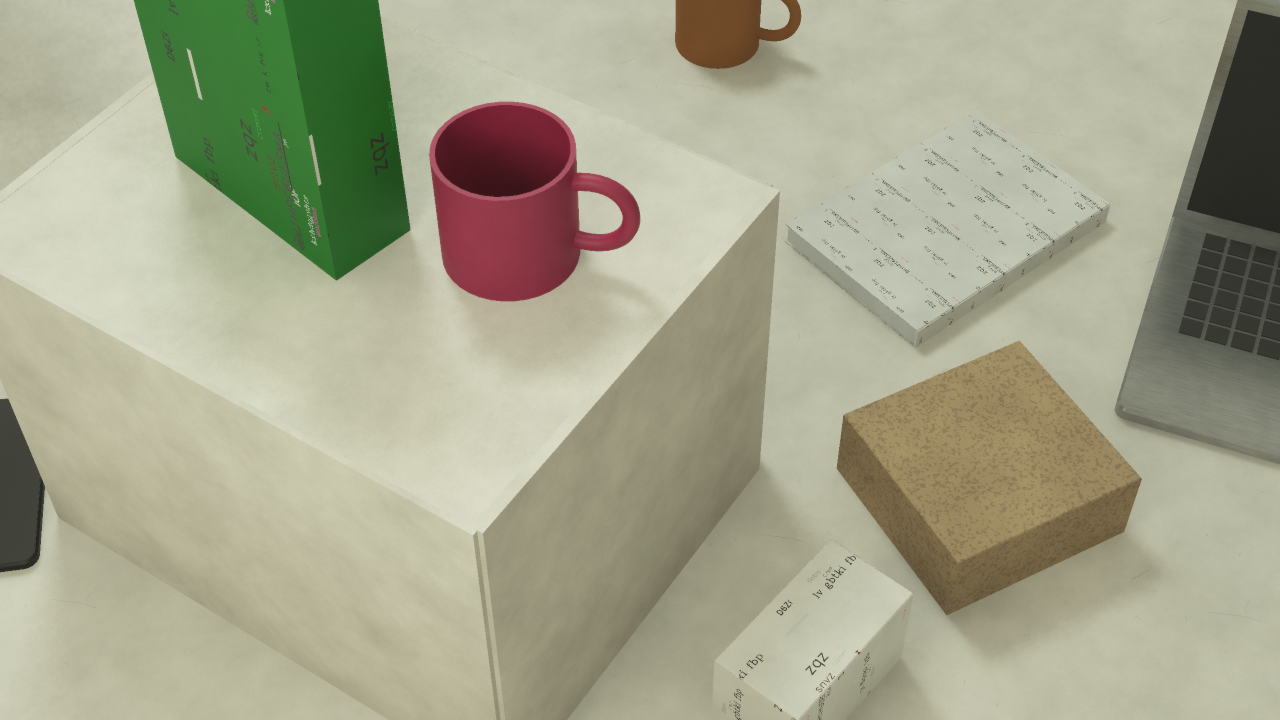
Would you say the mug seen at [517, 227] sits under 1.5 metres away from the camera?
Options: Yes | No
-> Yes
Would you say the point at [235, 331] sits under 2.1 metres away from the camera?
Options: Yes | No
-> Yes
Would you say the box seen at [985, 475] sits under 0.56 metres away from the camera?
Options: Yes | No
-> No
Would you say the point at [674, 525] sits under 0.6 metres away from the camera?
Options: No | Yes
-> No
Would you say the point at [492, 686] sits under 0.7 metres away from the camera?
Options: Yes | No
-> No
Would you say the point at [1210, 266] sits under 2.7 metres away from the camera?
Options: Yes | No
-> Yes
